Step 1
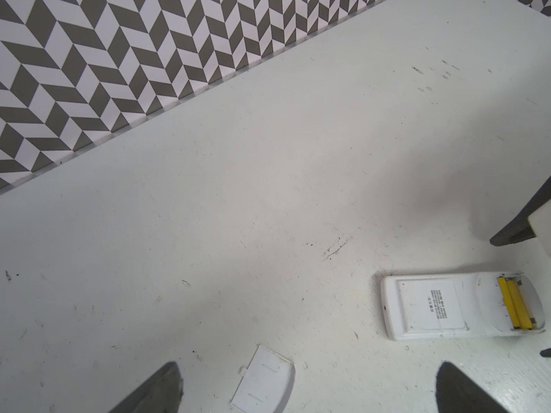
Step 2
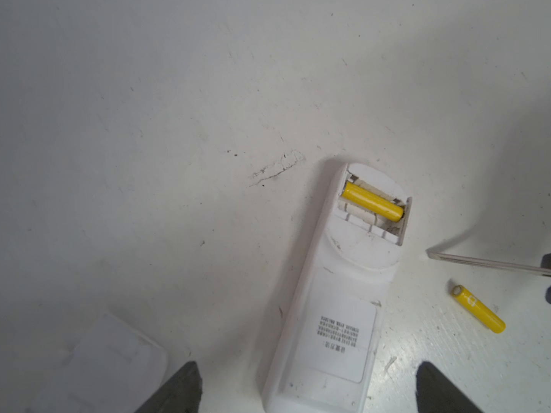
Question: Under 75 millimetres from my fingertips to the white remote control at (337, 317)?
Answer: yep

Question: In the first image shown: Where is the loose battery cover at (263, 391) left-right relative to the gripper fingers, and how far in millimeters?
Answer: 33 millimetres to the left

